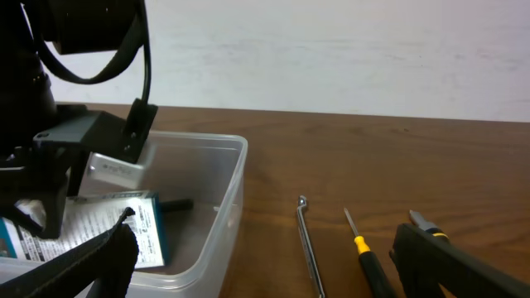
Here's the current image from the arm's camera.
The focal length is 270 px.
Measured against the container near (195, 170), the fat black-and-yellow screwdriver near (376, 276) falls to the right in the image.
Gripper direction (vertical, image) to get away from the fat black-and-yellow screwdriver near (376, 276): up.
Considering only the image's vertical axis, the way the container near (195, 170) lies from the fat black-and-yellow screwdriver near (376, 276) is up.
